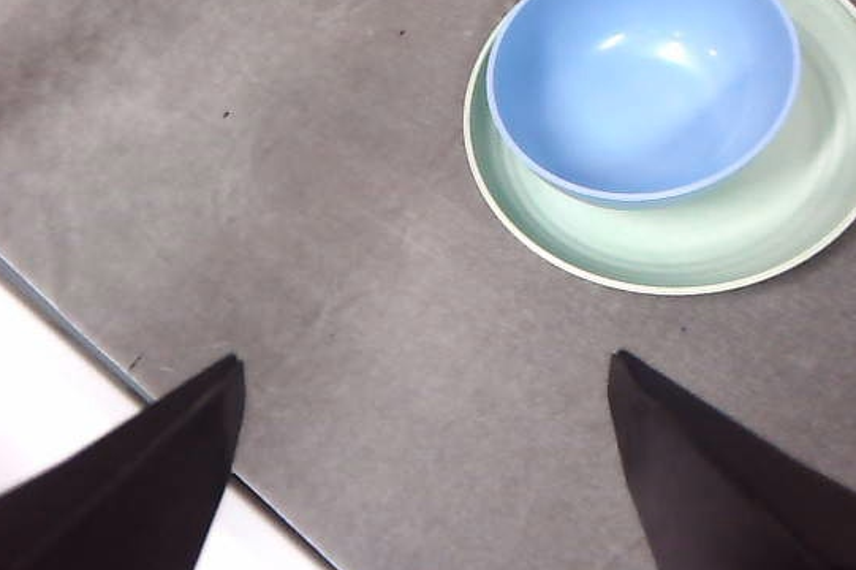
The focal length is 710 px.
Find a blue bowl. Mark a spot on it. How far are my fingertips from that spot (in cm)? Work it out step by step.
Where the fingertips would meet: at (431, 376), depth ≈ 12.3 cm
Blue bowl: at (643, 72), depth ≈ 38.9 cm
Ahead = object depth − fingertip depth = 38.9 − 12.3 = 26.6 cm
Right of the fingertips ≈ 11.7 cm
Down from the fingertips ≈ -10.2 cm
Distance = √(ahead² + right² + down²) = √(26.6² + 11.7² + (-10.2)²) = 30.8 cm
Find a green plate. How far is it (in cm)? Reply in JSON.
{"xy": [741, 231], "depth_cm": 33.9}
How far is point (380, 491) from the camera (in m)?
0.335
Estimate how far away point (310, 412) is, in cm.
35.9
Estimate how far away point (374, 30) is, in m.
0.446
